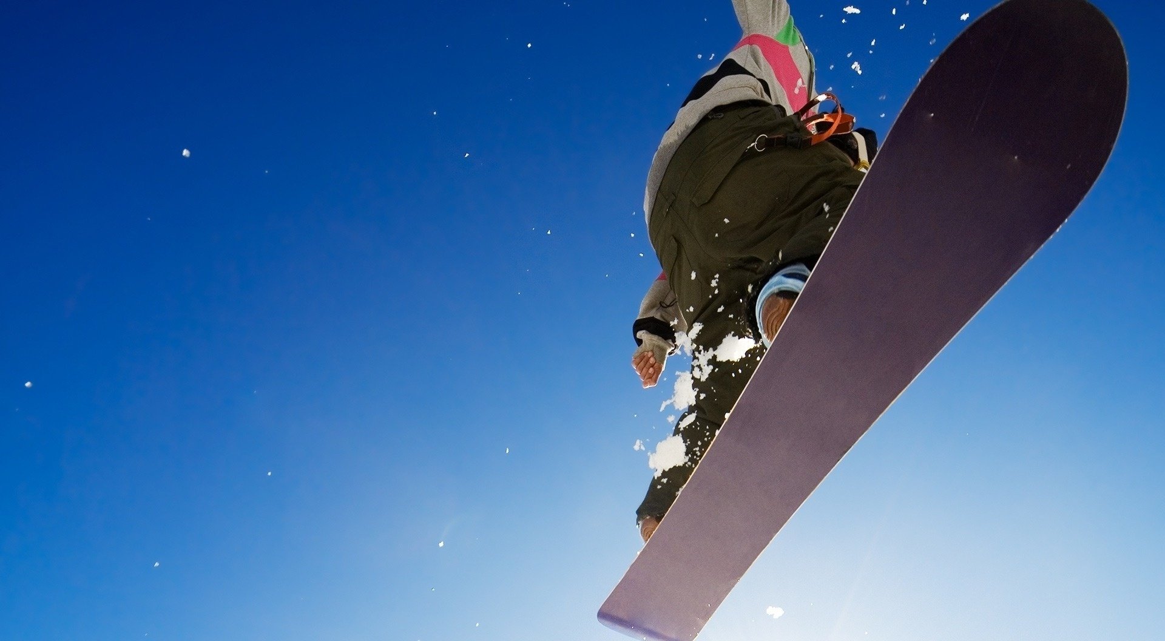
### Which sits closer to the camera, the olive green snow pants or the sweatshirt sleeve located at column 659, row 312, in this frame?
The olive green snow pants

### Which sits closer to the camera, the snowboard boot located at column 778, row 298 or point column 709, row 396, in this frame?
The snowboard boot located at column 778, row 298

### Please tell me the depth of point column 786, row 371 as seen from the camera.
1162 millimeters

### What's the length of the vector from the sweatshirt sleeve located at column 659, row 312 to the snowboard boot located at column 778, row 298?
600 millimeters

### Looking at this photo, what's the depth of point column 1077, row 14?
962 millimeters

### For this image, determine the depth of point column 987, row 122.
1031 millimeters

### How far apart are point column 786, row 371 and the olive green snow pants located at column 734, row 254 in real space, point to point?
230 millimeters

